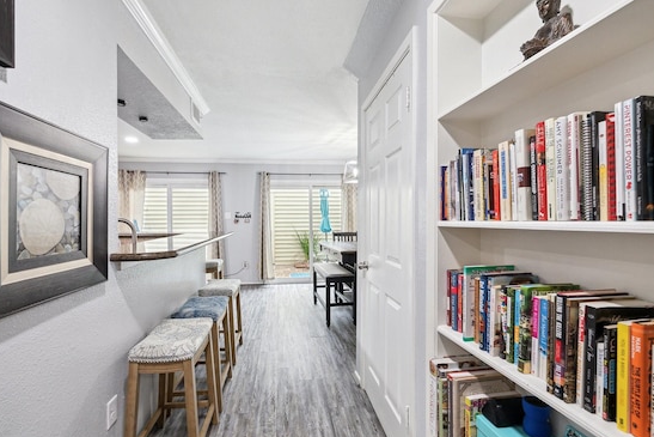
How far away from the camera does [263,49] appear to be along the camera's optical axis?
2.41m

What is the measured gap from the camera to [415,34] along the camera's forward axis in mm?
1543

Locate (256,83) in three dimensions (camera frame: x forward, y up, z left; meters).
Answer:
(3.02, 1.20, 0.63)

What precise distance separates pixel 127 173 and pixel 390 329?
6.27m

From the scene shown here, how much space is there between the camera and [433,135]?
1332 millimetres

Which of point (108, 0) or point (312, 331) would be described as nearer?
point (108, 0)

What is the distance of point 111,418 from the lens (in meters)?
1.51

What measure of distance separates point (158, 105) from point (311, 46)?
49.2 inches

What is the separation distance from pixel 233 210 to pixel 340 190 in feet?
7.23

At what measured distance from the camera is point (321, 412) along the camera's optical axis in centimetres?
221

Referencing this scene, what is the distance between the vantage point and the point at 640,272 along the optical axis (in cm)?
79

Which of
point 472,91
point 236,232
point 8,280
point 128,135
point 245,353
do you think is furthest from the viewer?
point 236,232

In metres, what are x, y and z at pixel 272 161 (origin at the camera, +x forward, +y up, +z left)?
(6.75, 1.14, 1.10)

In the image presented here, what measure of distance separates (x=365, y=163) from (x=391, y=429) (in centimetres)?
173

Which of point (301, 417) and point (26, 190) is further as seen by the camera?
point (301, 417)

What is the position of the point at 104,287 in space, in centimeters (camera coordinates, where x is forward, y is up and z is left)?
(149, -31, 99)

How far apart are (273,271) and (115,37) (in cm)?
548

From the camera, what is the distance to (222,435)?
1.97m

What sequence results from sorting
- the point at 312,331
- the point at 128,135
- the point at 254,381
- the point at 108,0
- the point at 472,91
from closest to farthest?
the point at 472,91, the point at 108,0, the point at 254,381, the point at 312,331, the point at 128,135

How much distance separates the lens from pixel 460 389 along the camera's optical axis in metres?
1.15

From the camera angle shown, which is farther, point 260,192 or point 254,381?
point 260,192

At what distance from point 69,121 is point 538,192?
1629 millimetres

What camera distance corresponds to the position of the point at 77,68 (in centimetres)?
134
